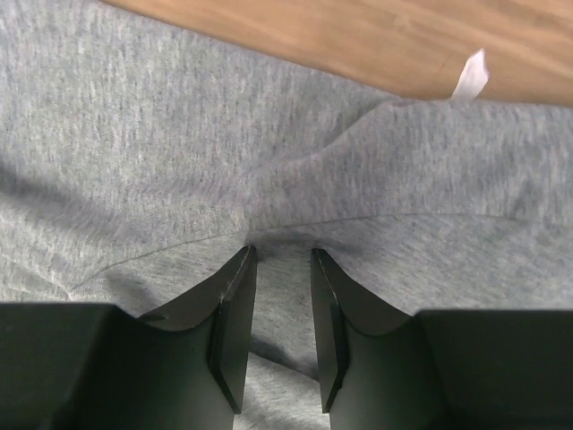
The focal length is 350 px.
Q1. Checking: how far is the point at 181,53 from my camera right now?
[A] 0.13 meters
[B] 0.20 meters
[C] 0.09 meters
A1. A

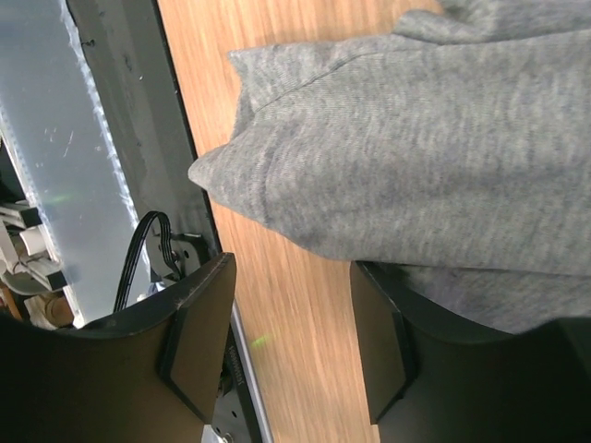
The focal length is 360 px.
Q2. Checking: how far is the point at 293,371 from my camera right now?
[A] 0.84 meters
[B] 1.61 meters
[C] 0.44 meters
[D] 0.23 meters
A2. D

